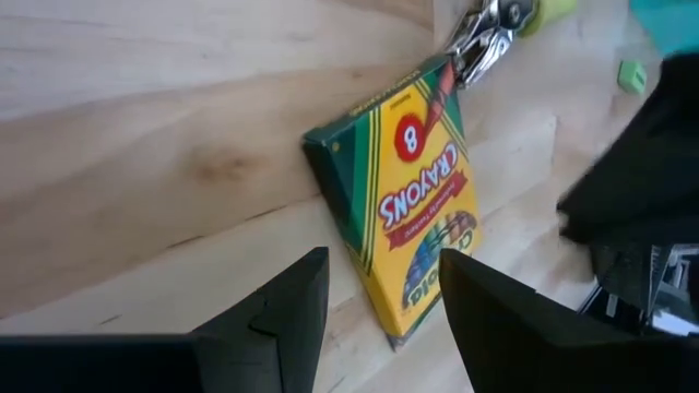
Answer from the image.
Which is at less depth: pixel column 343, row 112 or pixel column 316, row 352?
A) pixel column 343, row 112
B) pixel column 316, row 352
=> B
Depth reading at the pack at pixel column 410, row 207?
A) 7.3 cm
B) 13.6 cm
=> B
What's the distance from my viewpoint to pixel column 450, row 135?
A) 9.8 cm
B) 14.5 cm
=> B
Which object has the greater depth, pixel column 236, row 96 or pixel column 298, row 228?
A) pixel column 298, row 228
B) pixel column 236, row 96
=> A
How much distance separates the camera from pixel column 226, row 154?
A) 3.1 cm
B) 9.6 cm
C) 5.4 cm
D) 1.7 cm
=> B
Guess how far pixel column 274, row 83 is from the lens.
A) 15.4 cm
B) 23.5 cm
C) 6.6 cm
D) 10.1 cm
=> D
